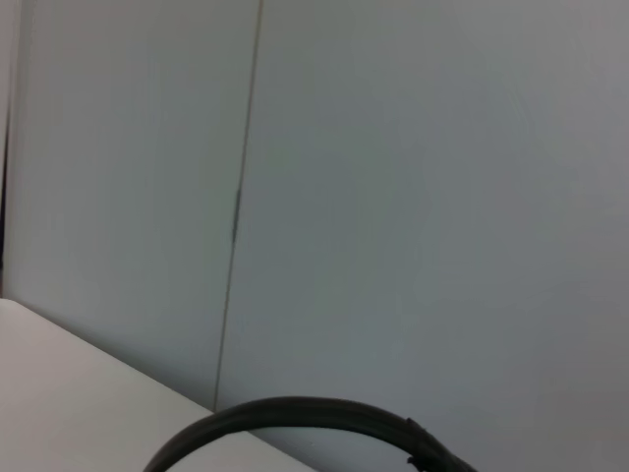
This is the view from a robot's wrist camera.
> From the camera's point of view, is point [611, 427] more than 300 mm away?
Yes
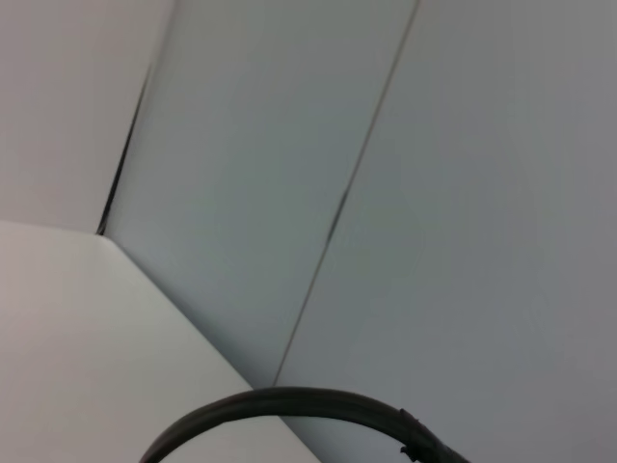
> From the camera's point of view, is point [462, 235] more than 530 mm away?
No
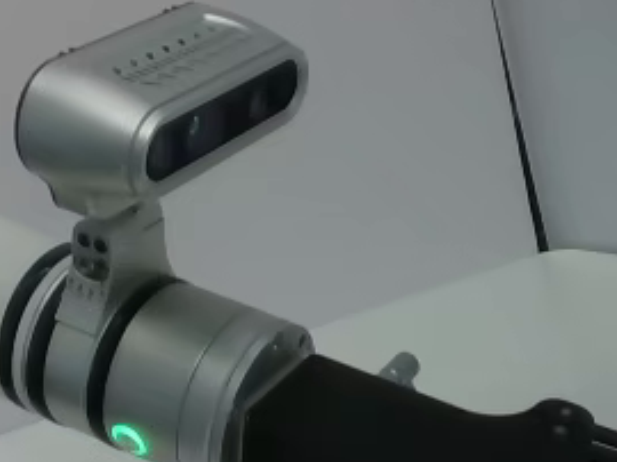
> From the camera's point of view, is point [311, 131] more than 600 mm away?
Yes
